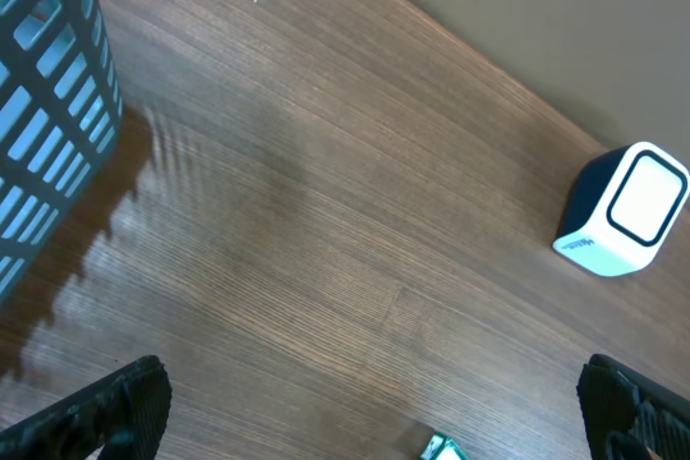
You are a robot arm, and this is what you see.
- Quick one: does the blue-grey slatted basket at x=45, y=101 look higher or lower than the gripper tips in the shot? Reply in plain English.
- The blue-grey slatted basket at x=45, y=101 is higher in the shot.
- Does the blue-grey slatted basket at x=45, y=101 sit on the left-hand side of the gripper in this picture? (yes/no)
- Yes
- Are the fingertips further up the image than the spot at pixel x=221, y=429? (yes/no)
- Yes.
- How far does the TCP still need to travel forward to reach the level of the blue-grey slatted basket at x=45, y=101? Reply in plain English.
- Counting only the direction the gripper points, the blue-grey slatted basket at x=45, y=101 is ahead of the jaw tips by 0.138 meters.
